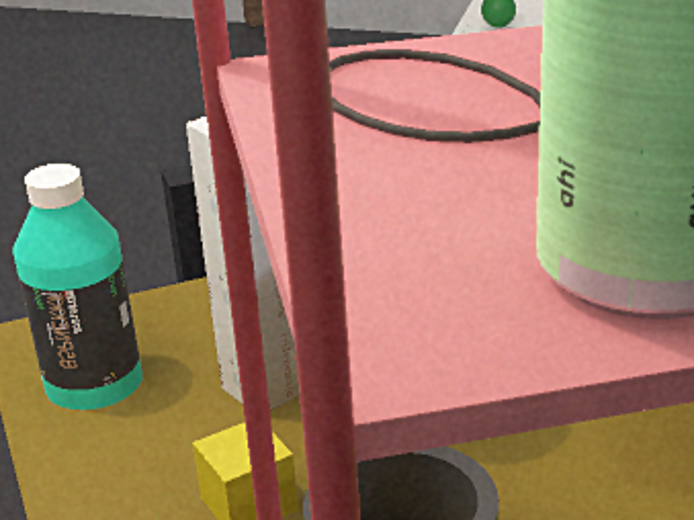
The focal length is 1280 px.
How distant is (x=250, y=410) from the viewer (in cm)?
49.1

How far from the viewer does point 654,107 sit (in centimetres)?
25.1

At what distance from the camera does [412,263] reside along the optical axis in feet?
1.008

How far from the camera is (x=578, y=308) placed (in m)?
0.286

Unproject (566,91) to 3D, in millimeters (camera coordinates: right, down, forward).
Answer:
(45, -35, 264)

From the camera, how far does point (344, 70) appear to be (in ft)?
1.357

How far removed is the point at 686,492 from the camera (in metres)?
0.689

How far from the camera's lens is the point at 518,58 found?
416 millimetres

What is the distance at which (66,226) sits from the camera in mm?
740

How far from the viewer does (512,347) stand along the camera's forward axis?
27.4cm
